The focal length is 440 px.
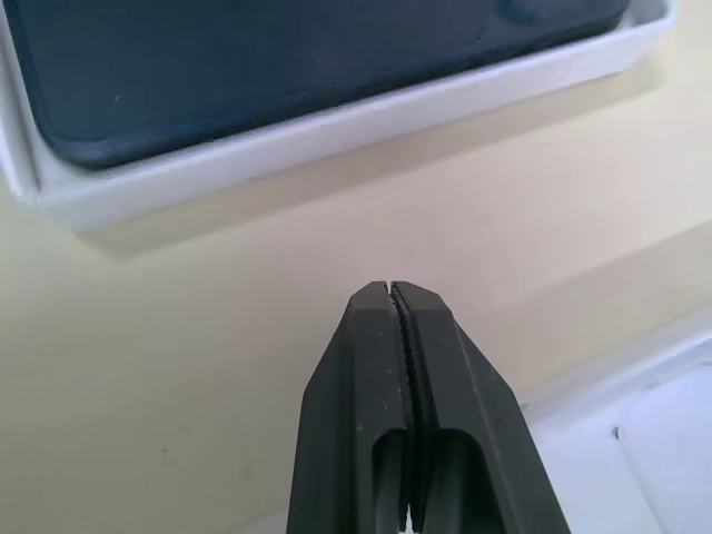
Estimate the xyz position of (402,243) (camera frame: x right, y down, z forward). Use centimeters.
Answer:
(1.5, -0.6, 12.6)

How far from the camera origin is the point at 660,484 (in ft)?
0.408

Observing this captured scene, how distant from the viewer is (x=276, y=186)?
12.4cm

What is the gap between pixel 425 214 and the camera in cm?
12.9

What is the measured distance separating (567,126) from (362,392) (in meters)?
0.124

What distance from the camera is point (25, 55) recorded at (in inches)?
4.00

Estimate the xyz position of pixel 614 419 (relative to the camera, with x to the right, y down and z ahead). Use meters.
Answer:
(0.076, 0.045, 0.125)

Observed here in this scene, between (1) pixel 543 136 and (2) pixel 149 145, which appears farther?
(1) pixel 543 136

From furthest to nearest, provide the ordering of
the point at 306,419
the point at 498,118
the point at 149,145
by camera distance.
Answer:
the point at 498,118
the point at 149,145
the point at 306,419

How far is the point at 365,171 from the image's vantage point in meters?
0.129

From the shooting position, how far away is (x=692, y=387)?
130 millimetres

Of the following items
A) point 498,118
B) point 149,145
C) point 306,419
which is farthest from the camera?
point 498,118

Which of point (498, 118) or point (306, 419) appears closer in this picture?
point (306, 419)

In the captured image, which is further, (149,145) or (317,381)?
(149,145)

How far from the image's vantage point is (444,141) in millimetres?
134

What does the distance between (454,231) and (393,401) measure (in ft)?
0.256

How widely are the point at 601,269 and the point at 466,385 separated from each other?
0.304 feet

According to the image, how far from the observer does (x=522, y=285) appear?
12.8 cm

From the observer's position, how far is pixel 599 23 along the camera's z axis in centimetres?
13.3

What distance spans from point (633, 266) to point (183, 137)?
13.5 centimetres

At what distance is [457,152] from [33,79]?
0.111m

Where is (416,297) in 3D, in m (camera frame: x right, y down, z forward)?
(0.012, 0.006, 0.083)

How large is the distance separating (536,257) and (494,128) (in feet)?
0.140
